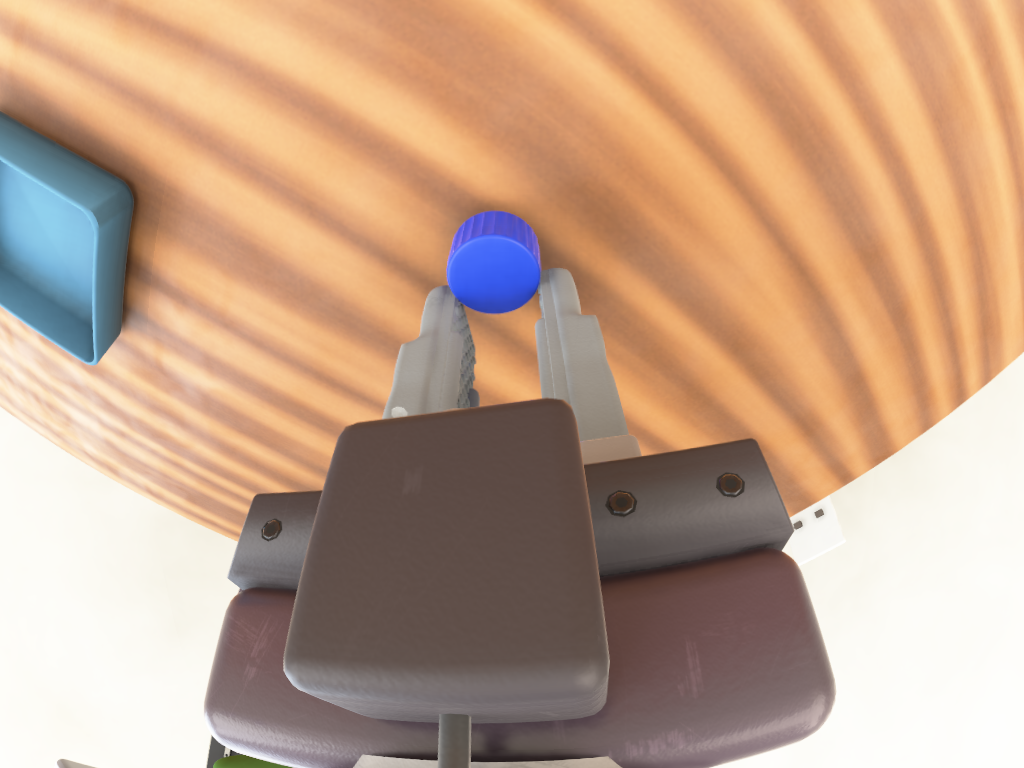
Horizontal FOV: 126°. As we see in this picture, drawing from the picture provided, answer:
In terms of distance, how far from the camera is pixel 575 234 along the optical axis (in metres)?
0.160

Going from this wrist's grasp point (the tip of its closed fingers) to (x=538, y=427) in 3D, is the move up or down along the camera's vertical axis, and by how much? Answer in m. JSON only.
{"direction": "down", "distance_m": 0.029}

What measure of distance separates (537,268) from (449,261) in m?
0.026

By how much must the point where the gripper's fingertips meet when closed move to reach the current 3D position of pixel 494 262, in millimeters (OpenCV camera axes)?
(-3, -11, -24)

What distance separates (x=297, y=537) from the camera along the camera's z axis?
0.237ft

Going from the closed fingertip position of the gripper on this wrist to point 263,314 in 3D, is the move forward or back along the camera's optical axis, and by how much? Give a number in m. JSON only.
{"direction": "forward", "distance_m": 0.029}

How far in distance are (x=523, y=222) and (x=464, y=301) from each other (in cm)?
3.1

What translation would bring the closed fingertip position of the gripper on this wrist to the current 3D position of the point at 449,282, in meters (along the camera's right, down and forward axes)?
(-0.016, -0.006, -0.019)

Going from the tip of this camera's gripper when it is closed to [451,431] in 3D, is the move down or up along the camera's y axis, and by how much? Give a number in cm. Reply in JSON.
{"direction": "down", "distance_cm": 3.0}

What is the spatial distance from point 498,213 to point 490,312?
0.103 feet

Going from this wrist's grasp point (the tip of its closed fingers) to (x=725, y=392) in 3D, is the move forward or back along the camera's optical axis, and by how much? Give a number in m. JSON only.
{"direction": "forward", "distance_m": 0.058}

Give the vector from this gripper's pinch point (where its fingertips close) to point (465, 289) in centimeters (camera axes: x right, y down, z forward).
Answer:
(-1.2, -0.4, -1.8)

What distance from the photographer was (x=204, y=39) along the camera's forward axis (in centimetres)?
10.1

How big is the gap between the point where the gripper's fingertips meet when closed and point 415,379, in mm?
53

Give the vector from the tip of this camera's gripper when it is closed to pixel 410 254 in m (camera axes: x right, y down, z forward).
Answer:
(-0.035, -0.024, 0.010)

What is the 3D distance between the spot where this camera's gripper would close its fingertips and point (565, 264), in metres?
0.032

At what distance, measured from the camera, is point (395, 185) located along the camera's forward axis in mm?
147

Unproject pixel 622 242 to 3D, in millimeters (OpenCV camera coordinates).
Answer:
(40, -51, 161)

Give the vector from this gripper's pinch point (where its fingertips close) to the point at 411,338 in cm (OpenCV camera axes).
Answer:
(-4.0, 0.5, 3.9)

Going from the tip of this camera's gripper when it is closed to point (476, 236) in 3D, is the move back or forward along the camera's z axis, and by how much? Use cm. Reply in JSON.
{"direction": "back", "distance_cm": 2.9}
